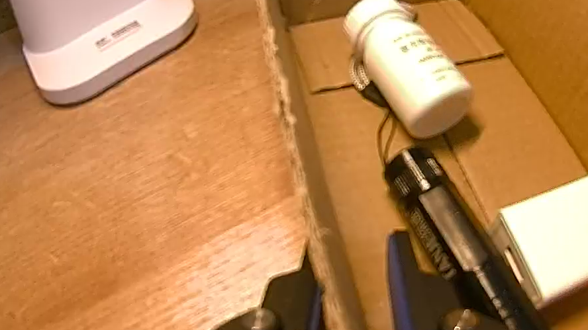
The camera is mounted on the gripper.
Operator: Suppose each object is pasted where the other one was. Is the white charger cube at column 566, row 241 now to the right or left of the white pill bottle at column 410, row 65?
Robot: left
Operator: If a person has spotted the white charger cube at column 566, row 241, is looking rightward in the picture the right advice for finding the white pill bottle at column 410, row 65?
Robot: no
